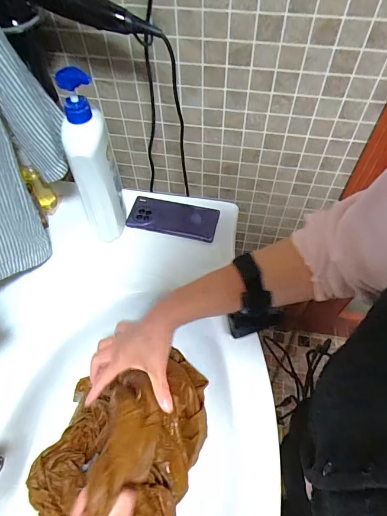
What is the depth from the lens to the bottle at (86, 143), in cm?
54.2
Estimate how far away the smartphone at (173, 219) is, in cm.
66.1
